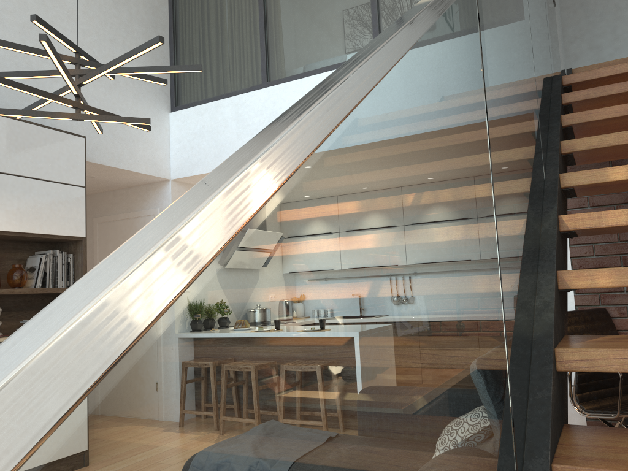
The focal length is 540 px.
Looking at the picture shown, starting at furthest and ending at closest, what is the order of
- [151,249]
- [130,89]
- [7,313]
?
[130,89] → [7,313] → [151,249]

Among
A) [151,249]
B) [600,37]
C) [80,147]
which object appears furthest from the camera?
[600,37]

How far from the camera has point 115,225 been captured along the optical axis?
588 centimetres

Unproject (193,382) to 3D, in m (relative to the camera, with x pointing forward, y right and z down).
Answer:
(0.24, -0.05, 0.06)

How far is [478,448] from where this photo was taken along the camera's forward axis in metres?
0.69

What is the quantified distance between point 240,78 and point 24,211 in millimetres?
2403

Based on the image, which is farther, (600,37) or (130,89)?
(600,37)

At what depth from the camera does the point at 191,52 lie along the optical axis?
559 centimetres

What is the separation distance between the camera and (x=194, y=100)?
5524mm

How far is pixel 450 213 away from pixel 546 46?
7.95 ft

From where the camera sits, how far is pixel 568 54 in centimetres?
763

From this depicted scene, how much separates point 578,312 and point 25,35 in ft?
14.8

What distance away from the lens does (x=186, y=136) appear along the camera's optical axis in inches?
216

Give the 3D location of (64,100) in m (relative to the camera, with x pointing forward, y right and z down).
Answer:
(2.30, -1.05, -0.57)

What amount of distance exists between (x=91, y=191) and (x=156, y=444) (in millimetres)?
6181

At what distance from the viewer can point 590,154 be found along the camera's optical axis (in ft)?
7.20

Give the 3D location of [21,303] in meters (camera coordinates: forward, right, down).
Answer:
(4.00, -2.15, 0.50)

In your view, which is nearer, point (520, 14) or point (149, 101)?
point (520, 14)

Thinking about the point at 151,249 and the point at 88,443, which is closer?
the point at 88,443

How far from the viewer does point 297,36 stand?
4984 mm

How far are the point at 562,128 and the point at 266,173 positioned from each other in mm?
2427

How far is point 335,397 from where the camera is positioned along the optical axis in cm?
36

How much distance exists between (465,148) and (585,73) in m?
2.47
